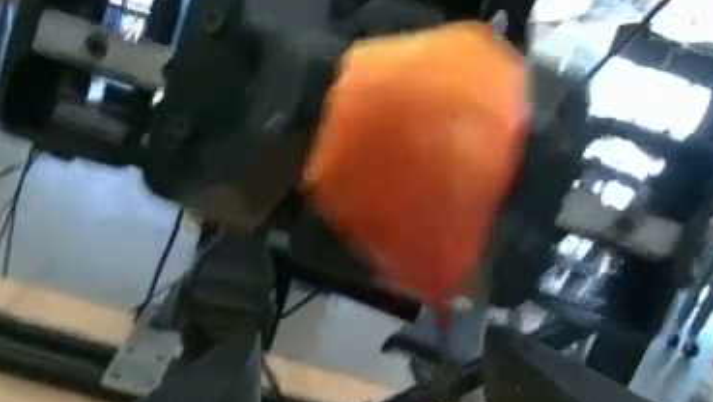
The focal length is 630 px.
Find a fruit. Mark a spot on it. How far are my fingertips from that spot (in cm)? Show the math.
Where the fingertips would meet: at (370, 349), depth ≈ 11.0 cm
Fruit: at (424, 157), depth ≈ 7.6 cm
Ahead = object depth - fingertip depth = 7.6 - 11.0 = -3.4 cm
Right of the fingertips ≈ 0.4 cm
Down from the fingertips ≈ -2.9 cm
Total distance = √(ahead² + right² + down²) = √((-3.4)² + 0.4² + (-2.9)²) = 4.5 cm
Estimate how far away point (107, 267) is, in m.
2.913
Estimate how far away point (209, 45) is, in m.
0.141
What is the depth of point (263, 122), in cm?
11.0
